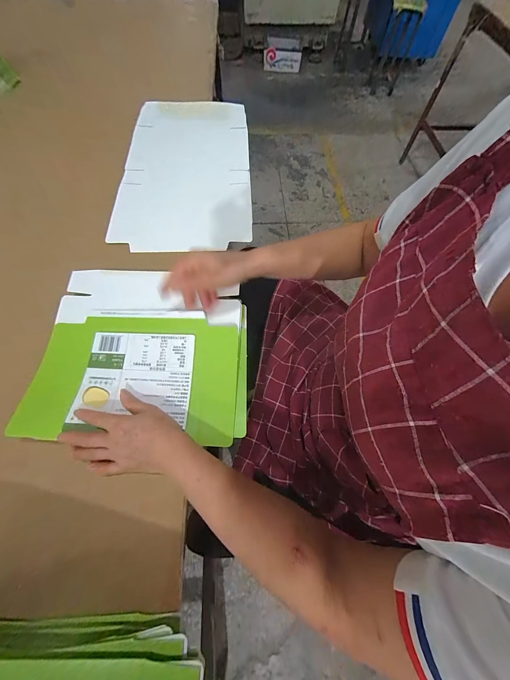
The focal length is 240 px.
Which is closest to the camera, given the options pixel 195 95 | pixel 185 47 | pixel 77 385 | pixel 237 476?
pixel 237 476

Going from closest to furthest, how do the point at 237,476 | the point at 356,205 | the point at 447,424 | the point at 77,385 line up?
the point at 447,424 < the point at 237,476 < the point at 77,385 < the point at 356,205

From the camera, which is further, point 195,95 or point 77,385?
point 195,95

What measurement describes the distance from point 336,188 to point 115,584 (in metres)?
1.966

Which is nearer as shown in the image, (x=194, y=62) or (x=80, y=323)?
(x=80, y=323)

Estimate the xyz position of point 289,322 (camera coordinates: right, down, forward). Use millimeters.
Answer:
(67, -34, 467)

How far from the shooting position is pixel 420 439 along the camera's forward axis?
0.465ft

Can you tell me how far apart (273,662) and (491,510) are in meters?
1.059

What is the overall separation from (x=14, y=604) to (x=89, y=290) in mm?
391

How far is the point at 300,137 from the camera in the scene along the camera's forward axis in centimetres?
176.6

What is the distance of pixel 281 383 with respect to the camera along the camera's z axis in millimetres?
456

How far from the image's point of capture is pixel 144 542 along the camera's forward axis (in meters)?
0.293

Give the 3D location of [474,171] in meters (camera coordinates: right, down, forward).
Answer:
(0.153, -0.117, 0.169)

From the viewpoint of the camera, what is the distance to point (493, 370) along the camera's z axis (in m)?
0.121

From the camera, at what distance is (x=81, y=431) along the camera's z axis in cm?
31.5

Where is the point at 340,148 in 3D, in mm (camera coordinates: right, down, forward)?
(616, -1379, 1748)

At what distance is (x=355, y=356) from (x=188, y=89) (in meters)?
1.633

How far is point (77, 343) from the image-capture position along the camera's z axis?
0.374m

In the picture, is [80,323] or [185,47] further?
[185,47]

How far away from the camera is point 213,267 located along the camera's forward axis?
328 mm

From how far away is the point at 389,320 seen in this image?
0.632 ft

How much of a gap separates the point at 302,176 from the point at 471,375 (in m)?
1.898

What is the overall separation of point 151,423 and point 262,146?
2047mm
